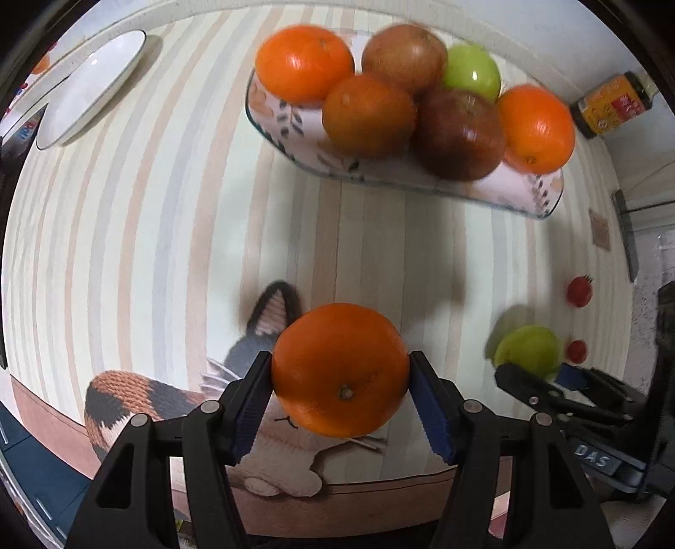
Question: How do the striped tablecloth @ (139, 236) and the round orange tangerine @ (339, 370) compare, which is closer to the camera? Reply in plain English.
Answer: Of the striped tablecloth @ (139, 236) and the round orange tangerine @ (339, 370), the lower depth value goes to the round orange tangerine.

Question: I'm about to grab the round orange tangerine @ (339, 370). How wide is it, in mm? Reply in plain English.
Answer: To fit around the round orange tangerine @ (339, 370), the fingers should spread 54 mm.

